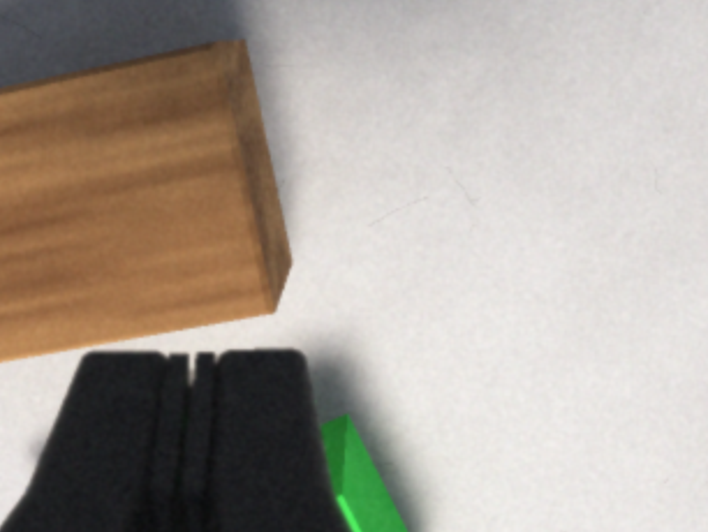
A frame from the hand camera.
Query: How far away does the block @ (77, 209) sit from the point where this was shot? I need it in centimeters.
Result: The block @ (77, 209) is at a depth of 17.2 centimetres.
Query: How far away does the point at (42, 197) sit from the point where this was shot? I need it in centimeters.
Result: The point at (42, 197) is at a depth of 17.1 centimetres.
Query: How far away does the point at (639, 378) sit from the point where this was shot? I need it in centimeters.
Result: The point at (639, 378) is at a depth of 22.0 centimetres.
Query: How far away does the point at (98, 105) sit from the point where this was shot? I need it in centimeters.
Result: The point at (98, 105) is at a depth of 16.7 centimetres.
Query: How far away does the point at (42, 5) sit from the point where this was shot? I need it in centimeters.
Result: The point at (42, 5) is at a depth of 20.4 centimetres.
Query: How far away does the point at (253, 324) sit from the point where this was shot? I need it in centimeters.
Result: The point at (253, 324) is at a depth of 21.9 centimetres.
